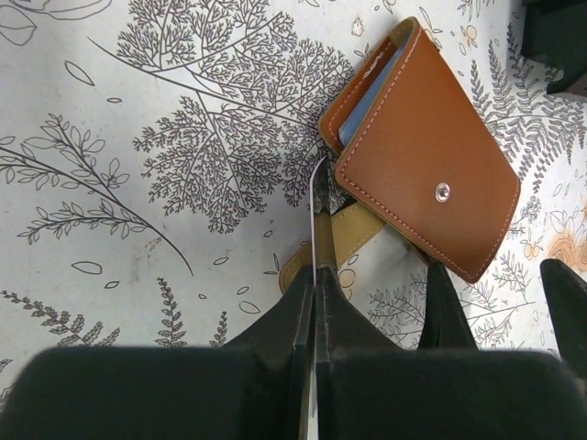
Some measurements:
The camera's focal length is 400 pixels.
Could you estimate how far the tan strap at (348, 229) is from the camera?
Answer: 0.172 metres
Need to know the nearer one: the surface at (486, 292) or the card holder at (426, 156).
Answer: The card holder at (426, 156)
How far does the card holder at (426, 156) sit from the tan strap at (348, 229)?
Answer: 0.046 metres
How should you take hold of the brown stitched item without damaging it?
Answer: Grip it gently by its stitched edges, without squeezing hard or scratching the leather-look surface.
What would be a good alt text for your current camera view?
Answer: A robot gripper's view of a partly open brown holder and its tan strap on a leaf-patterned surface.
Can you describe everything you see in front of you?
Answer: A brown leather-look holder with stitched edges and a silver snap sits partly open on a pale surface printed with leaves and branches, with something bluish showing inside it. A tan stitched strap lies beside it, near a thin, light-coloured edge running up the middle of the view. Black gripper parts fill the bottom of the picture, and more dark shapes are at the right.
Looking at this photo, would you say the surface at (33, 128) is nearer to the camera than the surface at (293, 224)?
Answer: Yes
